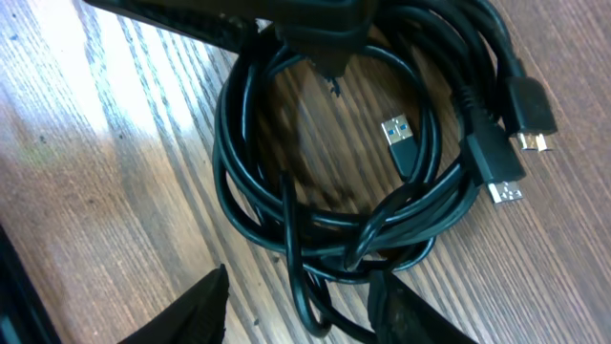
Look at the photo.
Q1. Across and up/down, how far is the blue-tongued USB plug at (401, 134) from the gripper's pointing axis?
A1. Shift 2.0 inches to the right and 0.9 inches up.

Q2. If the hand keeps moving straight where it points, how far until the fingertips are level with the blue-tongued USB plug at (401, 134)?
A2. About 3.1 inches along the axis.

